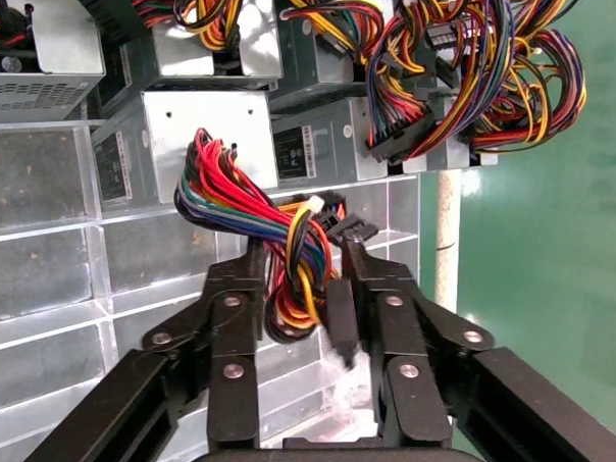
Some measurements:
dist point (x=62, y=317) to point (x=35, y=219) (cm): 8.0
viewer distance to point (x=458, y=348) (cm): 10.5
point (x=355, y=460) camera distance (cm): 6.7
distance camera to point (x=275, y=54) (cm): 28.5
